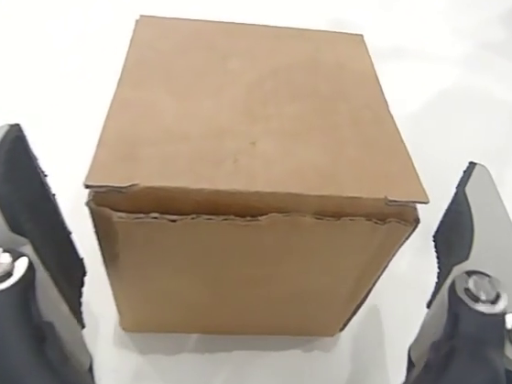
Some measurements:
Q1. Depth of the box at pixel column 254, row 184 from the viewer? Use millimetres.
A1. The box at pixel column 254, row 184 sits about 105 mm away.

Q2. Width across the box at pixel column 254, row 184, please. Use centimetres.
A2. Looks like 8 cm.

